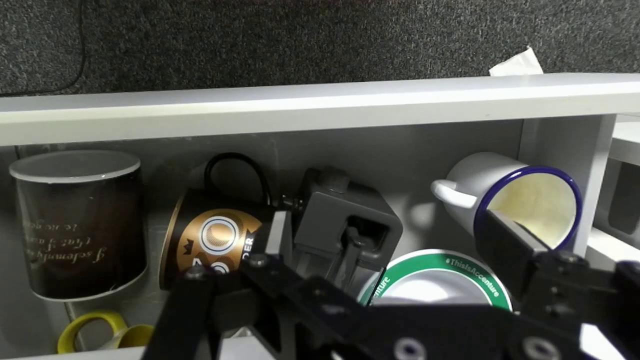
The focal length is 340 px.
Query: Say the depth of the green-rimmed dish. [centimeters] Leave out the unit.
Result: 33.9
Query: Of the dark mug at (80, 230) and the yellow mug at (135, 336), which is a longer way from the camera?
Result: yellow mug
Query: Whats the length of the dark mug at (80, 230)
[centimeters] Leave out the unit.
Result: 12.2
